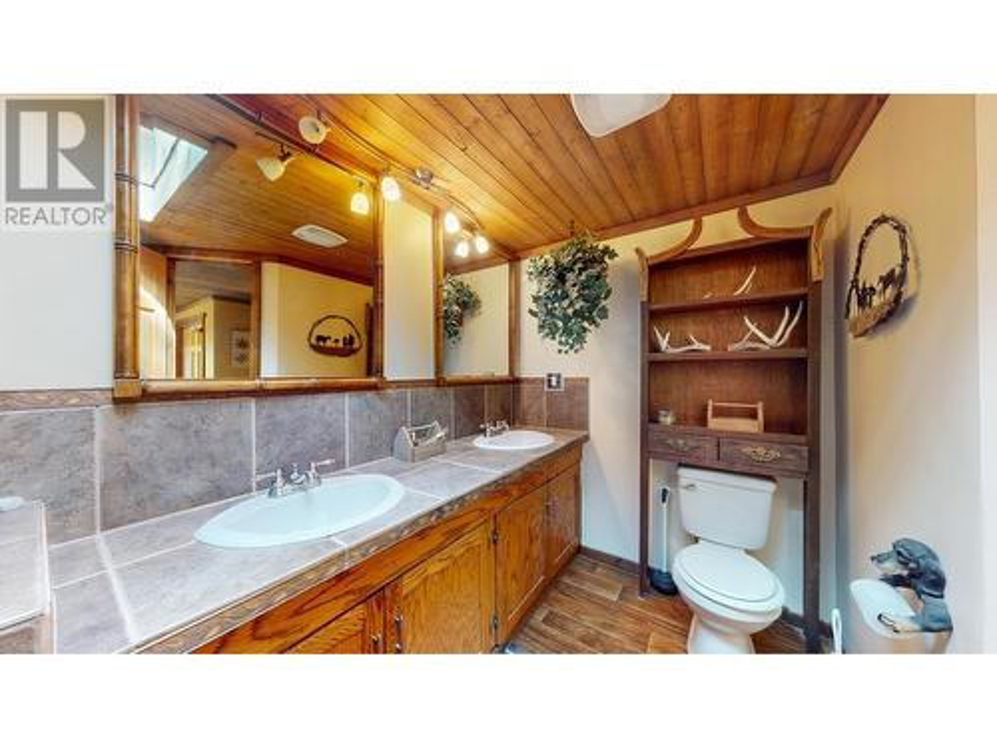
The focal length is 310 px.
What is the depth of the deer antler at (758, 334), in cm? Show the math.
Edges: (728, 349), (804, 302)
Physical size ≈ 42.0 cm
Size in the image = √((804 − 728)² + (349 − 302)²) = 89 px
Distance from the camera = focal length × physical size ÷ size in the image = 310 × 42.0 ÷ 89 = 146.3 cm
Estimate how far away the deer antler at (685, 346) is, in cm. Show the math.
Edges: (653, 336), (711, 349)
Physical size ≈ 32.5 cm
Size in the image = √((711 − 653)² + (349 − 336)²) = 59 px
Distance from the camera = focal length × physical size ÷ size in the image = 310 × 32.5 ÷ 59 = 170.8 cm
